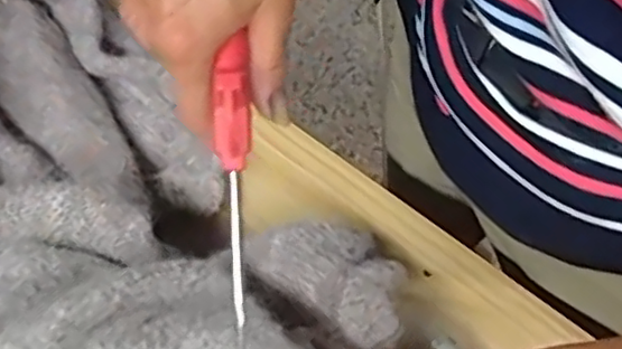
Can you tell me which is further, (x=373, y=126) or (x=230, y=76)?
(x=373, y=126)

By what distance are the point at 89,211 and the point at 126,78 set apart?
5.87 inches

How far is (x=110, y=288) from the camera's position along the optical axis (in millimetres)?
395

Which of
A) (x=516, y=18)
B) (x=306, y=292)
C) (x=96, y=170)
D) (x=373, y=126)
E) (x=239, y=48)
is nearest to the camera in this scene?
(x=516, y=18)

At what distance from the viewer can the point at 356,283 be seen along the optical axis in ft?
1.54

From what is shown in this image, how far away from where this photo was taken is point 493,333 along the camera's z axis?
1.796 feet

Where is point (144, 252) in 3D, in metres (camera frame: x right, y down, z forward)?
(-0.107, 0.050, 0.452)

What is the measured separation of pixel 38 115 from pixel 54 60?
0.05 m

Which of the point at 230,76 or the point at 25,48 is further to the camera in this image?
the point at 25,48

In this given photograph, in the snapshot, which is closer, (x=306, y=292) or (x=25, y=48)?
(x=306, y=292)

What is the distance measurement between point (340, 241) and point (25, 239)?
20.9 cm

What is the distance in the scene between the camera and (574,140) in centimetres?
34.4

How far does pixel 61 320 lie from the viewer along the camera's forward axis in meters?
0.38

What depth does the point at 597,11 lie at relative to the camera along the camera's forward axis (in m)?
0.24

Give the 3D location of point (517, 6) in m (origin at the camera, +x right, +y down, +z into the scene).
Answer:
(0.083, -0.068, 0.284)

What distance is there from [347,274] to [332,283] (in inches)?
0.53

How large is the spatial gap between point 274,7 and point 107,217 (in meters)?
0.20

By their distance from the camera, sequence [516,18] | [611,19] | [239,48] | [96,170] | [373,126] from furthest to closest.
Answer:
[373,126]
[96,170]
[239,48]
[516,18]
[611,19]

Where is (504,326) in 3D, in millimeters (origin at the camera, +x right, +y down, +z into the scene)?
(151, 118, 547)

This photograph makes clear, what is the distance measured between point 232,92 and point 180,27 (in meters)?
0.04

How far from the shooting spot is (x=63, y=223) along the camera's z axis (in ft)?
1.51

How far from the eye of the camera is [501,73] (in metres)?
0.36

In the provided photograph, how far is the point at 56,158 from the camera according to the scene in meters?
0.53
